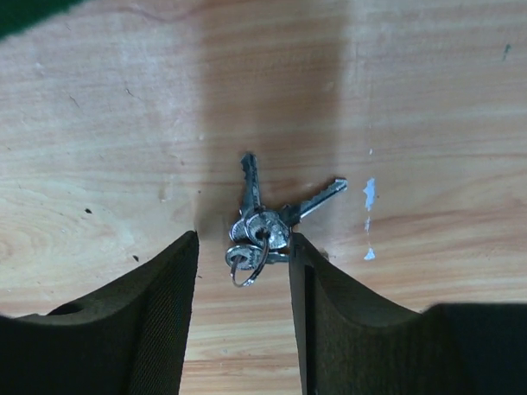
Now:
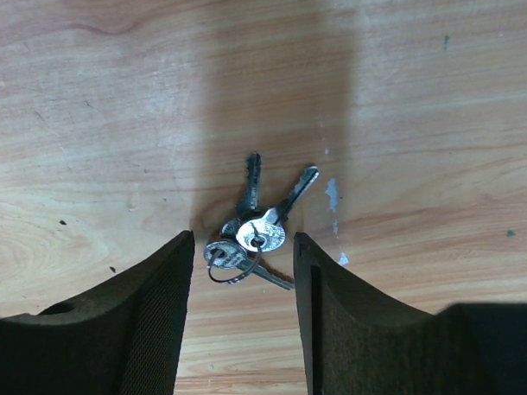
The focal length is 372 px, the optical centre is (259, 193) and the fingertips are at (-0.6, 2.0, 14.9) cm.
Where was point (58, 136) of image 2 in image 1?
[92, 124]
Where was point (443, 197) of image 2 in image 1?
[476, 200]
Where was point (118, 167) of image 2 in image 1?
[154, 157]
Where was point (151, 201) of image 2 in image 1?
[185, 193]
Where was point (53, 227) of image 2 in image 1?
[77, 215]
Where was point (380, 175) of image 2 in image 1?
[419, 177]
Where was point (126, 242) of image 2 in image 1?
[153, 232]
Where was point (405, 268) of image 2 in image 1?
[428, 264]
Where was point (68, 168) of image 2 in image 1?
[100, 156]
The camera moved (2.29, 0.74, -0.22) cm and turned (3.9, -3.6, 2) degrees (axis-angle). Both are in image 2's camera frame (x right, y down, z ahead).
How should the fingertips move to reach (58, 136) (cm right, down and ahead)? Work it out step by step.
Match in image 1: (92, 124)
Lens distortion: small
Without the rotation = (92, 124) rotated by (-3.9, 3.6, -2) degrees = (119, 157)
Parallax in x = 119 - 58 = 61 px
Pixels from centre = 119 - 259 = -140 px
Depth = (focal length * move right - pixels from centre * move ahead) / parallax = (372 * 2.29 - (-140) * (-0.22)) / 61 = (851.88 - 30.8) / 61 = 821.08 / 61 = 13.5 cm
Right of the camera = (x - centre x) * depth / focal length = (58 - 259) * 13.5 / 372 = -7.3 cm
Down from the camera = (y - centre y) * depth / focal length = (136 - 193) * 13.5 / 372 = -2.1 cm
Offset = (right, down, depth) - fingertips = (-7.3, -2.1, 13.5) - (-0.6, 2.0, 14.9) = (-6.7, -4.1, -1.4) cm
Between the fingers? no
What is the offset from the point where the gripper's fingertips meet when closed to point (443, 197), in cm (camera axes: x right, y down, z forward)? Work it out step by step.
Match in image 1: (476, 200)
Lens distortion: small
Without the rotation = (476, 200) rotated by (-3.9, 3.6, -2) degrees = (510, 218)
Parallax in x = 510 - 443 = 67 px
Pixels from centre = 510 - 259 = 251 px
Depth = (focal length * move right - pixels from centre * move ahead) / parallax = (372 * 2.29 - 251 * (-0.22)) / 67 = (851.88 - (-55.22)) / 67 = 907.1 / 67 = 13.5 cm
Right of the camera = (x - centre x) * depth / focal length = (443 - 259) * 13.5 / 372 = 6.7 cm
Down from the camera = (y - centre y) * depth / focal length = (197 - 193) * 13.5 / 372 = 0.1 cm
Offset = (right, down, depth) - fingertips = (6.7, 0.1, 13.5) - (-0.6, 2.0, 14.9) = (7.3, -1.9, -1.4) cm
Between the fingers? no
